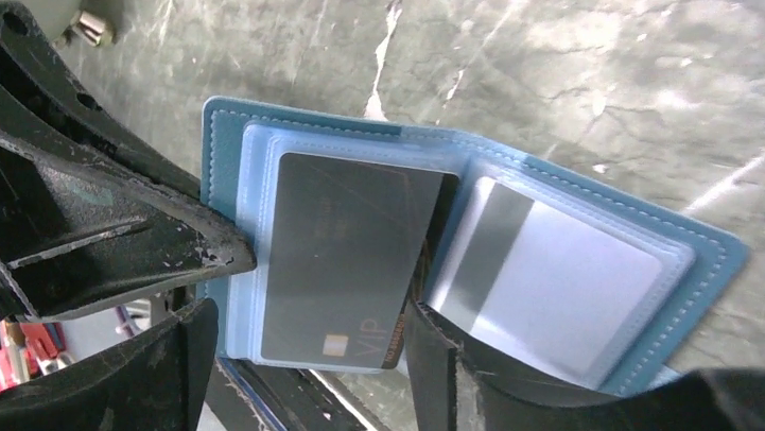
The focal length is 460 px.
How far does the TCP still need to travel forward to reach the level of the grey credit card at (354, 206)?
0.8 in or so.
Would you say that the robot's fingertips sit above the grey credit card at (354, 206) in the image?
No.
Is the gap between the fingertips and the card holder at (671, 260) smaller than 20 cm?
yes
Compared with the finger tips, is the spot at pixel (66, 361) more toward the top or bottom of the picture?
The spot at pixel (66, 361) is nearer the bottom of the picture than the finger tips.
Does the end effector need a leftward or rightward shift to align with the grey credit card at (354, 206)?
I'd say right.
